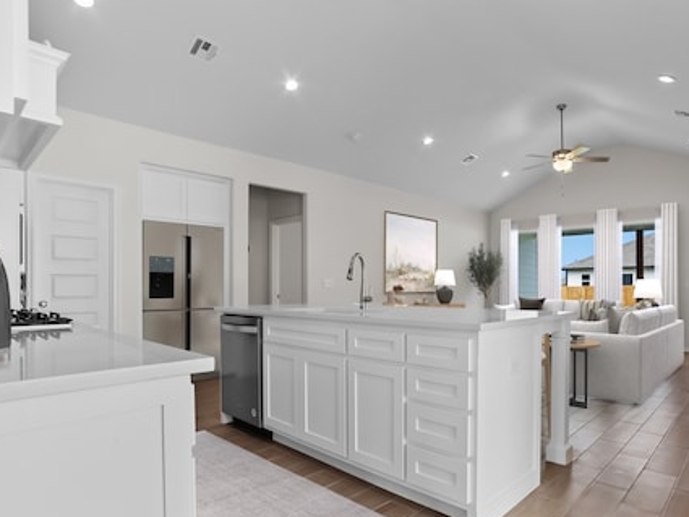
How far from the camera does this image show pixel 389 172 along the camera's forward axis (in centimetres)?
690

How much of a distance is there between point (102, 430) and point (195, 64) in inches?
154

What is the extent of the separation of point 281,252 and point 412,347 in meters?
4.85

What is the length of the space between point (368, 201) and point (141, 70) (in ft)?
11.7

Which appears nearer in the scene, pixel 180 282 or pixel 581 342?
pixel 581 342

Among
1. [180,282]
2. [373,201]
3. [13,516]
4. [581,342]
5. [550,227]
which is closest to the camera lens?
[13,516]

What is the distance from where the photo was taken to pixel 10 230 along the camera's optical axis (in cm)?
291

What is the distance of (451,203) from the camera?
28.2 ft

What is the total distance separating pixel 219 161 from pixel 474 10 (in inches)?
123

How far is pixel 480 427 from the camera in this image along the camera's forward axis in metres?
1.98

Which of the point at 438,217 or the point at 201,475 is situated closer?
the point at 201,475

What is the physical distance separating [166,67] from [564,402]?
13.3ft

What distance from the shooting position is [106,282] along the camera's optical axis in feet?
15.5

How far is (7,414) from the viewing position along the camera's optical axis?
898 mm

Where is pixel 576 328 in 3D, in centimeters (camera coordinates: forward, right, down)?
(463, 246, 74)

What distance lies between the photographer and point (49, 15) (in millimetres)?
3590

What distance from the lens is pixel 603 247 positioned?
782 cm

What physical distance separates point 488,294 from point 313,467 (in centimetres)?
718

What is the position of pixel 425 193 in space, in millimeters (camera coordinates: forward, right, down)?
(7907, 1422, -1099)

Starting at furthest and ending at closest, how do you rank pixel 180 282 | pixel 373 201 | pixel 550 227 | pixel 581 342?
pixel 550 227, pixel 373 201, pixel 180 282, pixel 581 342

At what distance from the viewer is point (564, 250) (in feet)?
28.5

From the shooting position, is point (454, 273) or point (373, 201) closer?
point (373, 201)

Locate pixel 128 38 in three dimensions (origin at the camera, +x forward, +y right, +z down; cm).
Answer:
(388, -159, -166)
